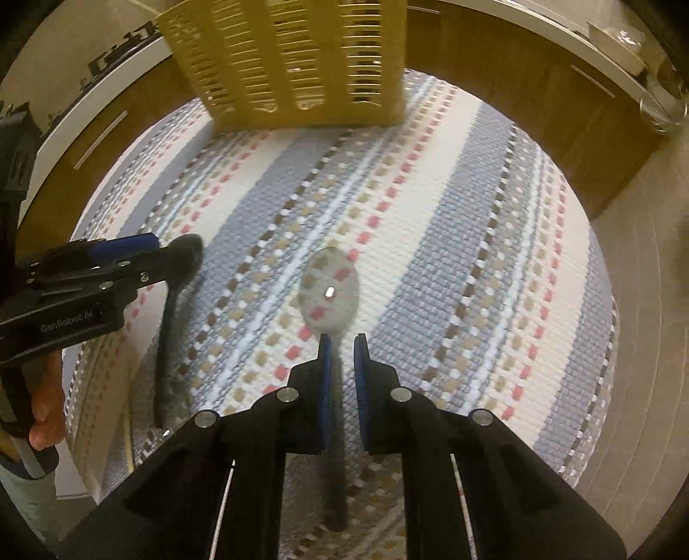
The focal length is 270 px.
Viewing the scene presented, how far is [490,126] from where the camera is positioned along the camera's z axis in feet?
0.61

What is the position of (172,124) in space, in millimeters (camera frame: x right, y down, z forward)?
(-222, -202, 245)

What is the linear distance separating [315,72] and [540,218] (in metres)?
0.20

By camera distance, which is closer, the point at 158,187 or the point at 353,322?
the point at 353,322

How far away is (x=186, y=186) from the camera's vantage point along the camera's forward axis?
0.646 ft

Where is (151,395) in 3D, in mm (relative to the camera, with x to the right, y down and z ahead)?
(-136, 81, 138)

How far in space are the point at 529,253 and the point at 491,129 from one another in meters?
0.13

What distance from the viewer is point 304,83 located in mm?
160

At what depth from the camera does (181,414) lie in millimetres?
133

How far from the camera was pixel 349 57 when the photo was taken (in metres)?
0.14

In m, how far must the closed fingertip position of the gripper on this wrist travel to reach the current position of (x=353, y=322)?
0.02

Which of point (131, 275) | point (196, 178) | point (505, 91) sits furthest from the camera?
point (505, 91)

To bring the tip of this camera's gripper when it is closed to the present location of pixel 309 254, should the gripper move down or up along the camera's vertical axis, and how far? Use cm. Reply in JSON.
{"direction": "up", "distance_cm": 5.2}

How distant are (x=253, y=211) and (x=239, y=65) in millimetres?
123

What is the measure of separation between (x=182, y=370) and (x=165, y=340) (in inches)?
1.05

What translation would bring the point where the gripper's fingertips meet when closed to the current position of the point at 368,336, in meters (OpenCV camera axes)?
(0.012, -0.006, 0.012)

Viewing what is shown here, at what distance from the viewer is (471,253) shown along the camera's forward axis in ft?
0.49

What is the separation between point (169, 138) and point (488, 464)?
37.7 cm

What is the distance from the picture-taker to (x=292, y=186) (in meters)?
0.18

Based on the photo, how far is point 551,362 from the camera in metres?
0.12

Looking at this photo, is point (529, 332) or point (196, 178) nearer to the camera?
point (529, 332)

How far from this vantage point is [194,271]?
16.4cm

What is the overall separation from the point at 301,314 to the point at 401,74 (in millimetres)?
183

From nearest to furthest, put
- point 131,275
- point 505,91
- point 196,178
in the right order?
point 131,275 < point 196,178 < point 505,91

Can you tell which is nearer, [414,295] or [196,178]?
[414,295]

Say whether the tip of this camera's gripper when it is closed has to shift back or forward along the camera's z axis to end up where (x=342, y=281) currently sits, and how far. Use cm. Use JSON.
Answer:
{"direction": "forward", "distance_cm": 2.4}

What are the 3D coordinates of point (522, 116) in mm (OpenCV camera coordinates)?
(519, -476, 527)
